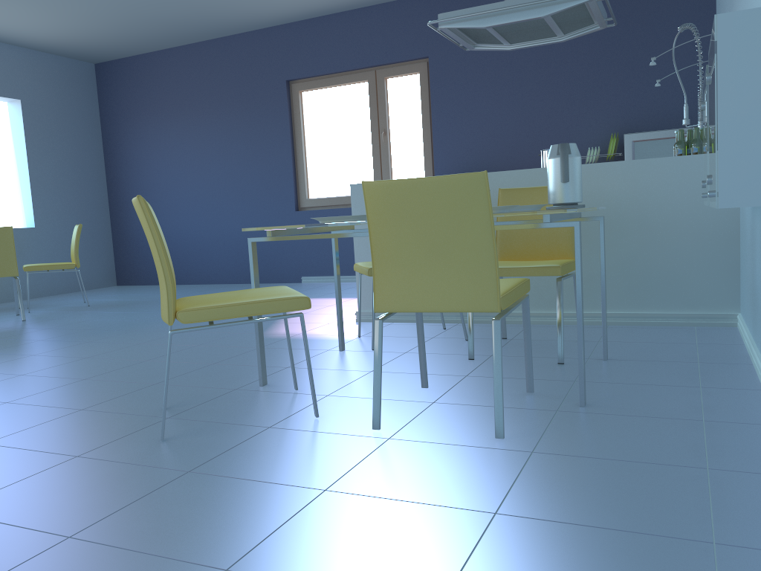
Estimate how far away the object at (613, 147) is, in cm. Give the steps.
Edges: (615, 133), (610, 161)
True size ≈ 22.1 cm
Apparent size = sqrt((615 - 610)^2 + (161 - 133)^2) = 28 px
Focal length ≈ 660 px
Depth = focal length * true size / apparent size = 660 * 22.1 / 28 = 520.9 cm
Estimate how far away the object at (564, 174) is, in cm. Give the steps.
Edges: (563, 143), (565, 204)
True size ≈ 21.6 cm
Apparent size = sqrt((565 - 563)^2 + (204 - 143)^2) = 61 px
Depth = focal length * true size / apparent size = 660 * 21.6 / 61 = 233.7 cm
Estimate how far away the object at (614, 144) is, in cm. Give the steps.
Edges: (615, 133), (612, 159)
True size ≈ 20.8 cm
Apparent size = sqrt((615 - 612)^2 + (159 - 133)^2) = 26 px
Depth = focal length * true size / apparent size = 660 * 20.8 / 26 = 528.0 cm
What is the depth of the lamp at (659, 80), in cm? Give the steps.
Edges: (654, 86), (697, 62)
True size ≈ 31.8 cm
Apparent size = sqrt((697 - 654)^2 + (86 - 62)^2) = 49 px
Depth = focal length * true size / apparent size = 660 * 31.8 / 49 = 428.3 cm
